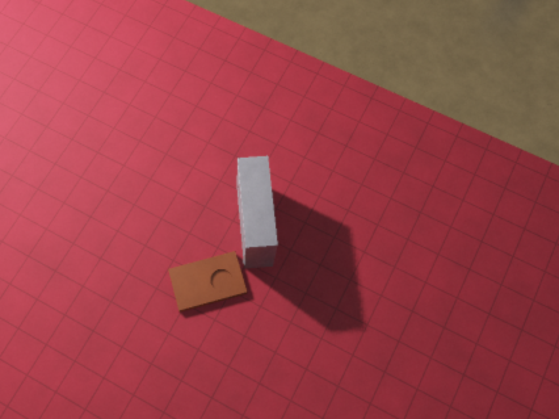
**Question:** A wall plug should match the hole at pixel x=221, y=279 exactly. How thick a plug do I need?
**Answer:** 0.034 metres

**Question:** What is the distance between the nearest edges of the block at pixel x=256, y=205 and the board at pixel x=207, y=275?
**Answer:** 0.007 metres

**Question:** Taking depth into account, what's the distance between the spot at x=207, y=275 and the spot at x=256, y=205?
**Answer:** 0.142 metres

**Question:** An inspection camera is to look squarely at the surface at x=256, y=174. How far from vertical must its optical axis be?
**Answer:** 0°

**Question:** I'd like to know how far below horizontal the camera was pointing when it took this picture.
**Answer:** 68°

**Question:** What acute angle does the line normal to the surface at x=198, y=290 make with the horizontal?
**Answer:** 90°

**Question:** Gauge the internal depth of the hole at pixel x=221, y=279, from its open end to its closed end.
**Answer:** 0.004 metres

